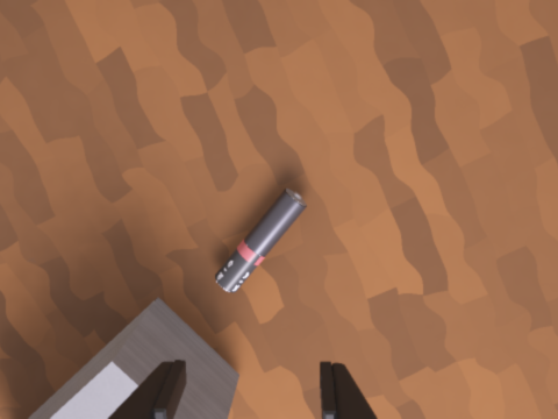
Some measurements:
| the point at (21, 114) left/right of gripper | left |
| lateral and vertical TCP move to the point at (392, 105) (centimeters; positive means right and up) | [+4.2, +4.9] |
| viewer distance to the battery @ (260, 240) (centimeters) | 20.3 |
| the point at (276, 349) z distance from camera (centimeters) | 22.5 |
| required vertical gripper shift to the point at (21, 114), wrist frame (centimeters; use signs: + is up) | +4.5 |
